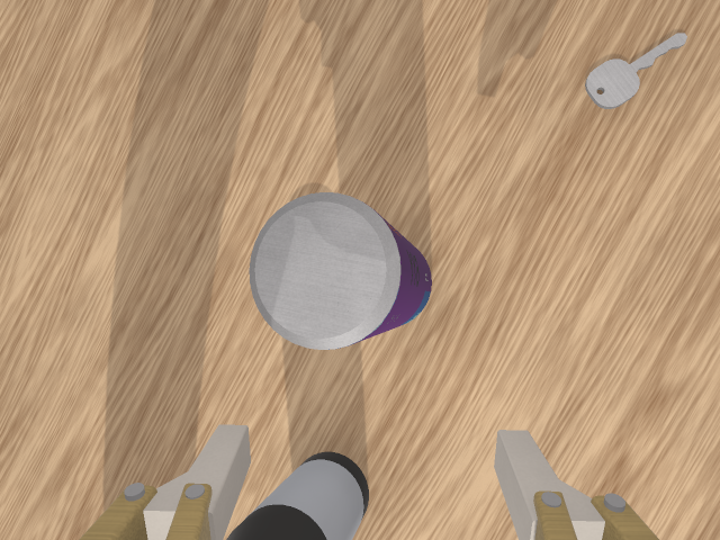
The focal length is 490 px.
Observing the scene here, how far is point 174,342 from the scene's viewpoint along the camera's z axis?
1.047ft

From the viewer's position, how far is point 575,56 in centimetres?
27.3

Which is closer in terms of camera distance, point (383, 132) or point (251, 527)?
point (251, 527)

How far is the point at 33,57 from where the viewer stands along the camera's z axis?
35.8 centimetres

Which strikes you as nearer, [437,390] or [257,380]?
[437,390]

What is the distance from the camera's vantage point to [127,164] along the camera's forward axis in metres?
0.34

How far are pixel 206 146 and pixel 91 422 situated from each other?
0.20 metres

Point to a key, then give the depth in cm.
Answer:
(624, 75), 26.4 cm

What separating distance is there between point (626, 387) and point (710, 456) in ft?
0.17

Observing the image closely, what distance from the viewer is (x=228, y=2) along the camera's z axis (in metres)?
0.33

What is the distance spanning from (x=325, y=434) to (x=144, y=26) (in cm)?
30.1

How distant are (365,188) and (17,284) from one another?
0.859 feet

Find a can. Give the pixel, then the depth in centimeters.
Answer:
[335, 272], 15.8 centimeters

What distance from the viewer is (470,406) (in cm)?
27.5

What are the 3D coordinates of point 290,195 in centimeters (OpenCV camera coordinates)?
(-4.4, -4.7, 30.7)

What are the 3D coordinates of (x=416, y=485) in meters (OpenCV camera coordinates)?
(0.033, 0.124, 0.279)

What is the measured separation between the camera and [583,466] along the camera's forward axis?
0.854 feet

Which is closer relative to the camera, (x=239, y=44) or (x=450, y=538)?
(x=450, y=538)

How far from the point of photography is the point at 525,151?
276mm
